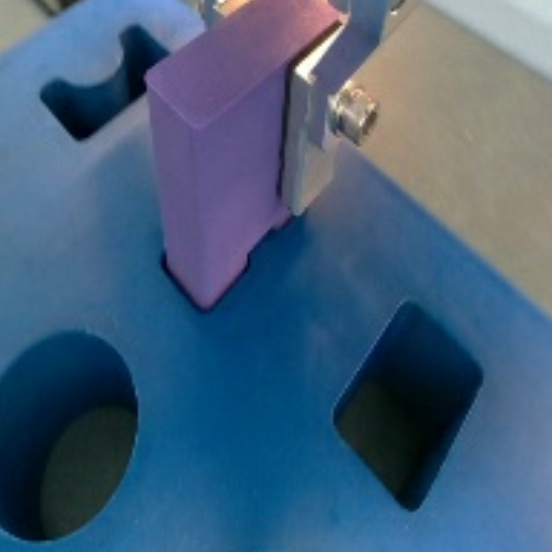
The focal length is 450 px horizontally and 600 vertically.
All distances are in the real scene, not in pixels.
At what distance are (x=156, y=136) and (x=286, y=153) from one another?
38mm

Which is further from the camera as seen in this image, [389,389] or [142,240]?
[389,389]

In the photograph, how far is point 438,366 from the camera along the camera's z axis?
15.6 cm

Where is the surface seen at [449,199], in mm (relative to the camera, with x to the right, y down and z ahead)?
(89, -30, 237)

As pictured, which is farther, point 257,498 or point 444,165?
point 444,165

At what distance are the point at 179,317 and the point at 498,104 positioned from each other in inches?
8.92

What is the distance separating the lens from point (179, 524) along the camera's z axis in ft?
0.377

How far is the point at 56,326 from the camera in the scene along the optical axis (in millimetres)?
132

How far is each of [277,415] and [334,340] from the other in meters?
0.026

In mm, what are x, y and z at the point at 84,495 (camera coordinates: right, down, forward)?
(-69, 59, 159)

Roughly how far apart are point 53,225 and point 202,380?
0.217 ft

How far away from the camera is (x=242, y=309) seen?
5.57 inches

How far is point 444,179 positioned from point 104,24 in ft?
0.585

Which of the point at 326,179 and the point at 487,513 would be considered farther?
the point at 326,179

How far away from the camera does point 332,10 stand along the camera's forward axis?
0.123m

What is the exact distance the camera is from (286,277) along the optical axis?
14.8 cm

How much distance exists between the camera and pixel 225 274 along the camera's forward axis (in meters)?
0.139

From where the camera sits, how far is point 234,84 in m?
0.109

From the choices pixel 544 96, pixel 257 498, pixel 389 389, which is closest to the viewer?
pixel 257 498

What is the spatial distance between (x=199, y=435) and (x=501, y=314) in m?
0.100

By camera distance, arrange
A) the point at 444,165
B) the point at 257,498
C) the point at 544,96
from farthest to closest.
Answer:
the point at 544,96 → the point at 444,165 → the point at 257,498

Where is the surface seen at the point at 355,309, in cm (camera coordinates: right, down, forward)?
(2.5, 0.8, 14.6)

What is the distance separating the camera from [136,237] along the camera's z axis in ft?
0.486
